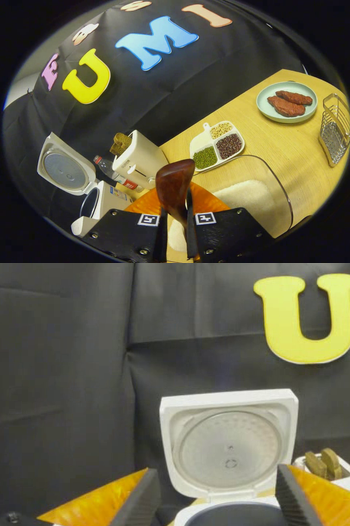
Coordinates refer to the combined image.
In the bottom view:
(1) From where this photo was taken, how far away is the surface at (93, 496)? Use a full sentence.
Solution: The range from the camera to the surface at (93, 496) is 121 mm.
(2) Say whether the surface at (325, 305) is located less than 1000 mm from the camera that shot this.
Solution: yes
(3) Estimate how far from the lens the surface at (242, 469) is. Use a full sentence.
Solution: The estimated depth of the surface at (242, 469) from the camera is 526 mm.
(4) how far between the surface at (288, 450) and the surface at (209, 343)
Use a full sentence.
Solution: The direct distance between the surface at (288, 450) and the surface at (209, 343) works out to 565 mm.
(5) Tell me the distance between the surface at (56, 457) and the surface at (93, 496). Use a full sentence.
Solution: The surface at (56, 457) and the surface at (93, 496) sit about 749 mm from each other.
(6) Distance of the surface at (209, 343) from the lens? Use a full sentence.
Solution: The camera is separated from the surface at (209, 343) by 919 mm.
(7) How much extra distance from the camera does the surface at (56, 457) have compared with the surface at (288, 450)? Use a full sentence.
Solution: The difference in camera distance, the surface at (56, 457) minus the surface at (288, 450), is 274 mm.
(8) How far is the surface at (143, 409) located from the surface at (242, 469)? Use a full sentence.
Solution: The distance from the surface at (143, 409) to the surface at (242, 469) is 625 mm.
